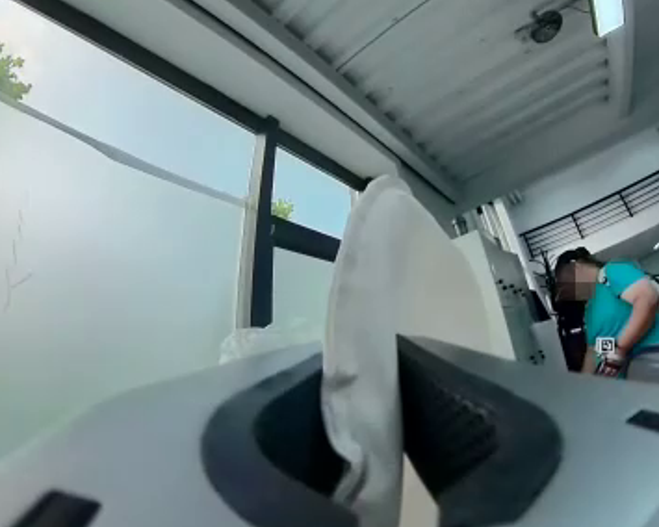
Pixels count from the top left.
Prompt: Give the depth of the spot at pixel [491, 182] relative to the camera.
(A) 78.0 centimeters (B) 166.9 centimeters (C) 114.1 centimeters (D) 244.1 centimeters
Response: (D) 244.1 centimeters

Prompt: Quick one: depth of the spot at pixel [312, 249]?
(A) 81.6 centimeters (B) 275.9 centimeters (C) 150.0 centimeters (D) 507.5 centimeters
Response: (C) 150.0 centimeters

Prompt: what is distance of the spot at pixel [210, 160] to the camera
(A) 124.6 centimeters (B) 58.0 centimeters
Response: (A) 124.6 centimeters

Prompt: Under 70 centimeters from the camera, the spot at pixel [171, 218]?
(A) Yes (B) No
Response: (B) No

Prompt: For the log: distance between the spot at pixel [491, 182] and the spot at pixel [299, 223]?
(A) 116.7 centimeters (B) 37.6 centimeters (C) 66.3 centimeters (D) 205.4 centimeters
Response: (D) 205.4 centimeters

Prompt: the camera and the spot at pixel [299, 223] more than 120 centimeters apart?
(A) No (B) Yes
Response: (B) Yes

